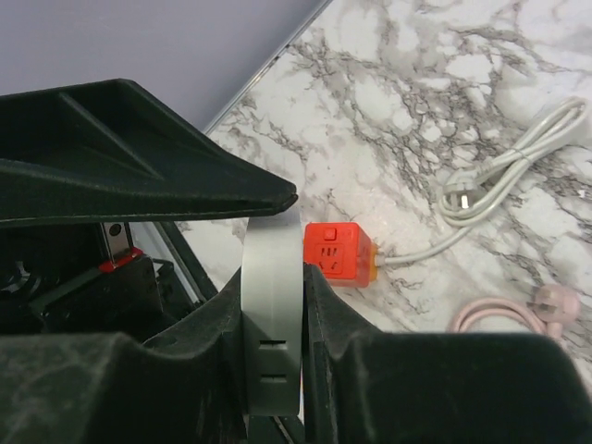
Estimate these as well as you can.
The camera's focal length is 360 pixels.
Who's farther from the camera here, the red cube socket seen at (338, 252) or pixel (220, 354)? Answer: The red cube socket seen at (338, 252) is further.
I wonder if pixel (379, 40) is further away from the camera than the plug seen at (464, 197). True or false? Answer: True
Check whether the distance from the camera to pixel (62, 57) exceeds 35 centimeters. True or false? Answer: True
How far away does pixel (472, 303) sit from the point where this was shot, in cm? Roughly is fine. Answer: 38 centimeters or so.
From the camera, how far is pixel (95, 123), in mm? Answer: 107 millimeters or so.
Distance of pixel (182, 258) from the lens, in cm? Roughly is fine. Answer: Close to 58 centimeters.
